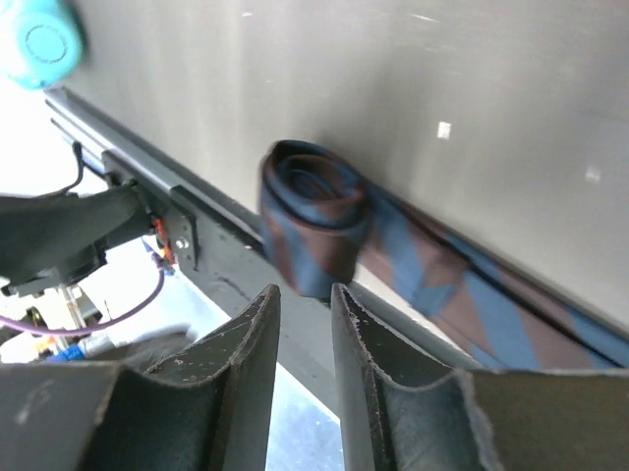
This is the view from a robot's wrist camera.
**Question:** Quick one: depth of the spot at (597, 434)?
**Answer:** around 3.0 cm

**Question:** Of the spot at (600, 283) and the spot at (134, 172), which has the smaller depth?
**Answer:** the spot at (600, 283)

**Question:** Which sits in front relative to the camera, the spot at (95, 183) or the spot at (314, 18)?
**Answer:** the spot at (314, 18)

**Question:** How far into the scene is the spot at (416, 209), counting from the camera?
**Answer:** around 20.4 cm

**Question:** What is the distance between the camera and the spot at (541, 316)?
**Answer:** around 17.6 cm

